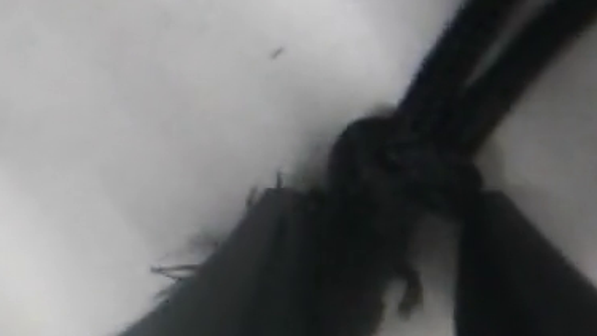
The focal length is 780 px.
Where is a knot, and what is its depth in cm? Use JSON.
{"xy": [378, 158], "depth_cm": 11.9}
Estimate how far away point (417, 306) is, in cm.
12.7
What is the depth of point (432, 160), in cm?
11.8
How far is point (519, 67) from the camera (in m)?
0.113
